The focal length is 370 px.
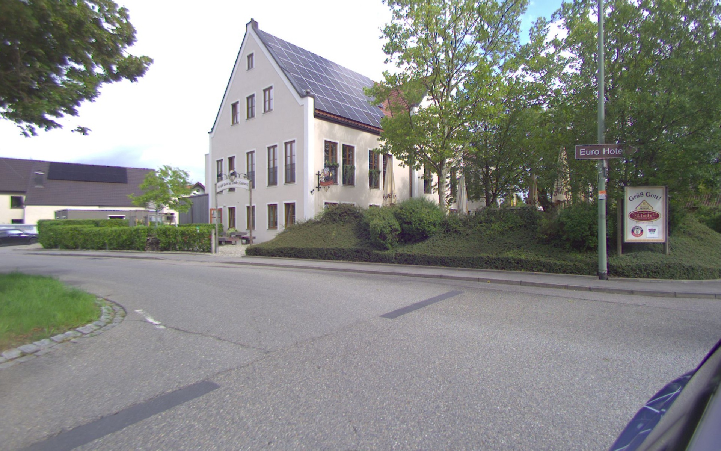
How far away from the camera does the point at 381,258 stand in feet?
40.6

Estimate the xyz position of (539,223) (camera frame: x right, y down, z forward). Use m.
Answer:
(5.52, 0.07, 11.23)

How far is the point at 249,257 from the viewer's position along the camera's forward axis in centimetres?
1484

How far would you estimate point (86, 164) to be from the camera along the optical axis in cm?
4495

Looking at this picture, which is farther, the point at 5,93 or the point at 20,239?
the point at 20,239

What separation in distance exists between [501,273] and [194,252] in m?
13.2

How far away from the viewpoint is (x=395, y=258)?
1209 centimetres

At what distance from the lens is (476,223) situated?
39.6 feet

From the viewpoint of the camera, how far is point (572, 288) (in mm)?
8424

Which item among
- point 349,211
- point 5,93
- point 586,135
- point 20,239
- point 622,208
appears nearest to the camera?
point 5,93

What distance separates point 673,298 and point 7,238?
1729 inches

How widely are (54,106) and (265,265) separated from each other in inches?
321

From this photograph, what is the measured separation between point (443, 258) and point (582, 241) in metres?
3.77

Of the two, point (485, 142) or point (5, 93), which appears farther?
point (485, 142)

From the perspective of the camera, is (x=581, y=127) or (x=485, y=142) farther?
(x=485, y=142)

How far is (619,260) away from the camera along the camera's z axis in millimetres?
9298

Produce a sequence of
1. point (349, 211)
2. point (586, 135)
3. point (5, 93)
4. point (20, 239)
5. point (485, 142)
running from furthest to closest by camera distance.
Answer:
point (20, 239)
point (485, 142)
point (349, 211)
point (586, 135)
point (5, 93)

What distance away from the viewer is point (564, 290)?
8.13 m

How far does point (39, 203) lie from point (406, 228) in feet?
136

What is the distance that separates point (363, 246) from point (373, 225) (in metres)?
0.84

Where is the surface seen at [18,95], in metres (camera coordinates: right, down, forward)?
(-4.86, -1.74, 5.37)

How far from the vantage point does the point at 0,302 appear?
563 centimetres

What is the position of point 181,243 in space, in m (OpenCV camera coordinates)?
(-8.32, 1.01, 17.86)
